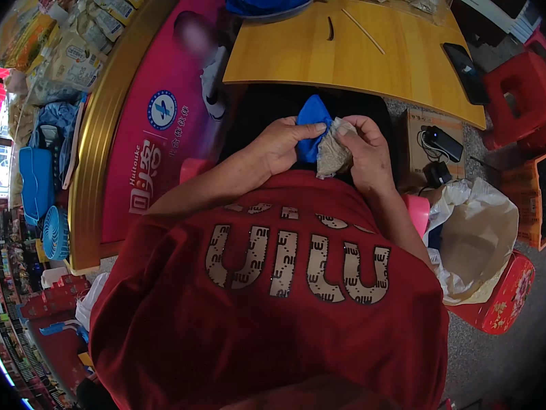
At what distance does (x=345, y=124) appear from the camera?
0.838ft

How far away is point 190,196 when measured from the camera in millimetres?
268

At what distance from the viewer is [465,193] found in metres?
0.356

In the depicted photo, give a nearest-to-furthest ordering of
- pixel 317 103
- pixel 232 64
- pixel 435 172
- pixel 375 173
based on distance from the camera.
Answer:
pixel 375 173 → pixel 317 103 → pixel 232 64 → pixel 435 172

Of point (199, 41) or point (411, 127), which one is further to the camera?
point (411, 127)

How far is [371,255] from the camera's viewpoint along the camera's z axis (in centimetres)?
17.0

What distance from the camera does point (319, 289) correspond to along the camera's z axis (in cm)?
15.7

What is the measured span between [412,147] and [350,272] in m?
0.657

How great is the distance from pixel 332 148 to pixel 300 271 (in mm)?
180

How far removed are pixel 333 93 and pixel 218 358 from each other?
77.8cm

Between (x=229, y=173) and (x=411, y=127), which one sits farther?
(x=411, y=127)

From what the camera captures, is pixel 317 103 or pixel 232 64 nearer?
pixel 317 103

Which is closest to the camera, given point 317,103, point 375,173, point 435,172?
point 375,173

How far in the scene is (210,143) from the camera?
602mm

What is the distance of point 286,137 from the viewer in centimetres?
26.3

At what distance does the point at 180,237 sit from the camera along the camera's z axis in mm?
174

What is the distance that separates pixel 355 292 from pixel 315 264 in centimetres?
4.2

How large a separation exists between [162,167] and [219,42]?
39.4cm

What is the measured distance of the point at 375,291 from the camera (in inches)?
5.87

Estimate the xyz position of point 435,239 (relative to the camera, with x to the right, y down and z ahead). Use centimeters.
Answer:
(66.5, 15.2, 66.3)

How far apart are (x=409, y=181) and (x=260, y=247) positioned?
0.670 meters

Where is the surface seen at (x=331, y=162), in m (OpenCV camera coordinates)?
(0.081, -0.058, 0.277)

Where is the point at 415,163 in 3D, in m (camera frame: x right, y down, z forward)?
(0.489, -0.137, 0.592)
